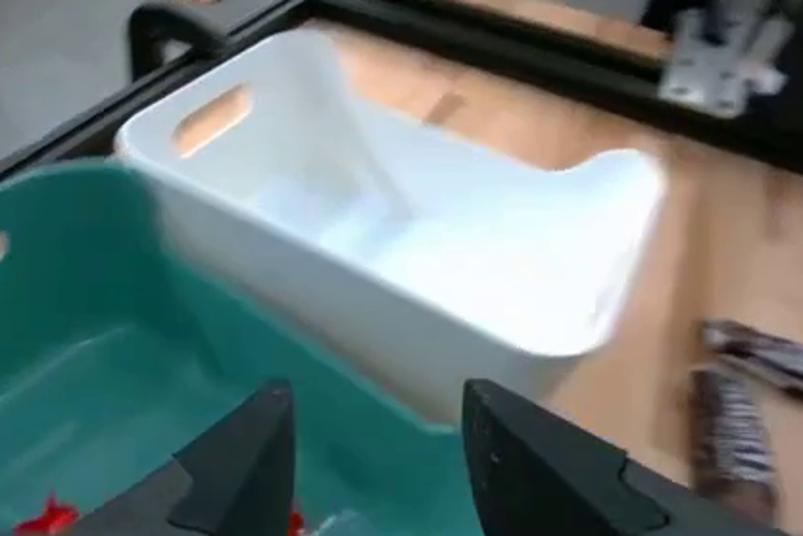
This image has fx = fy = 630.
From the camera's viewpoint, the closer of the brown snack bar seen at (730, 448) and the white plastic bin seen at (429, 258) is the brown snack bar.
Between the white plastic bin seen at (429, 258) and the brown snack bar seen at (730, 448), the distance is 6 inches.
